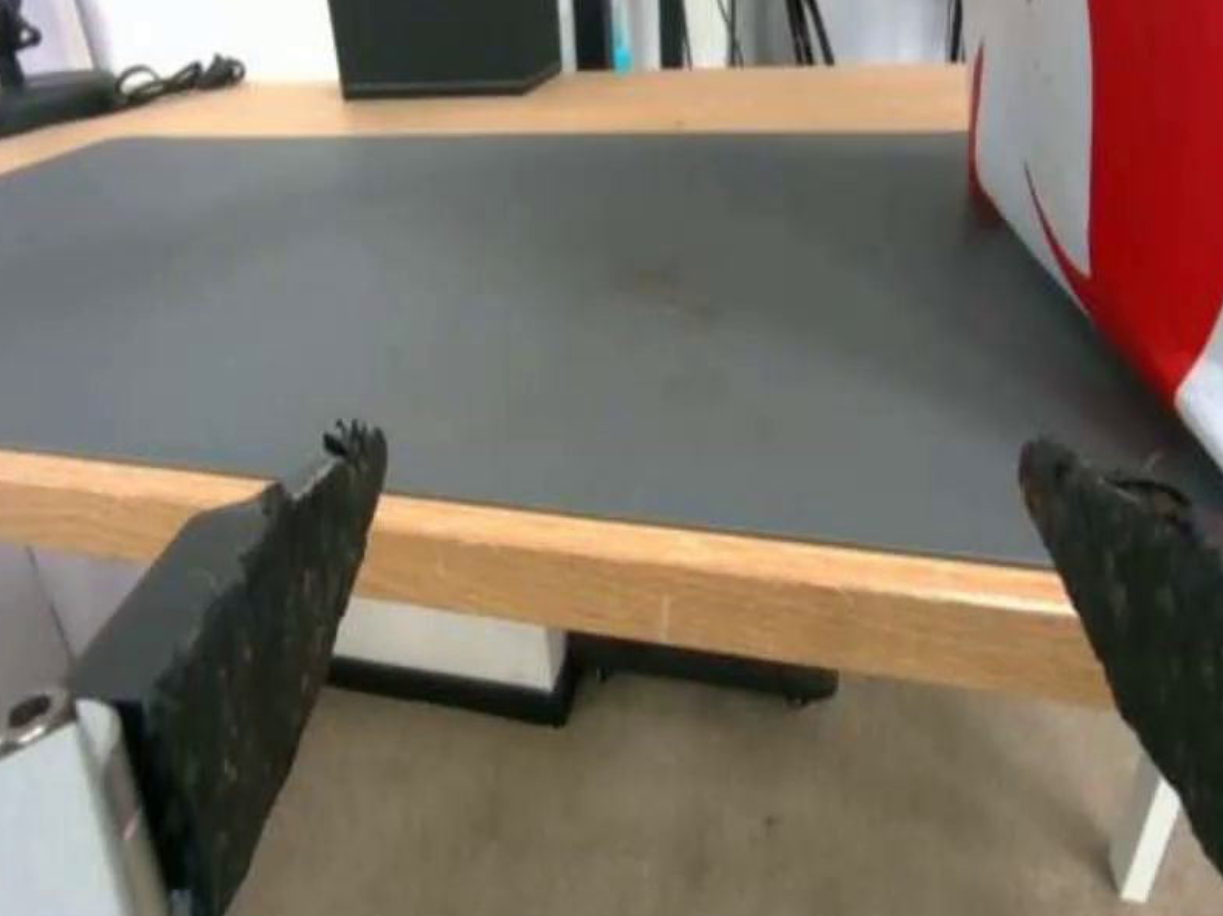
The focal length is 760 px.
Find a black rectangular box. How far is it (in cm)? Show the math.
Location: (444, 22)
Edges: (333, 35), (558, 18)
Span in the image = √((558 − 333)² + (35 − 18)²) = 226 px
Real span ≈ 22.7 cm
Distance from the camera = focal length × real span / span in the image = 760 × 22.7 / 226 = 76.3 cm
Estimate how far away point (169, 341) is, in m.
0.36
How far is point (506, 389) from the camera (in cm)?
30.6
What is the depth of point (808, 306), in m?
0.34
